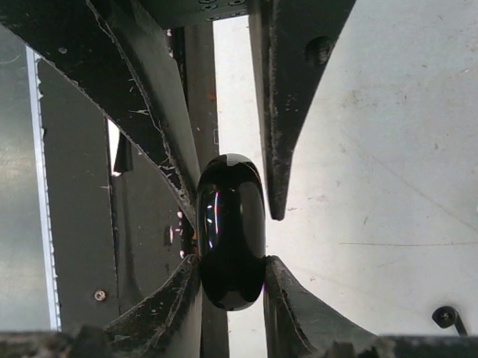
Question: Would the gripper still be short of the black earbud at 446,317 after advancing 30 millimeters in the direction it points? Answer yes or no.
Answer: Yes

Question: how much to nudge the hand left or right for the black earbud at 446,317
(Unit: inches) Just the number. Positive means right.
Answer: 6.4

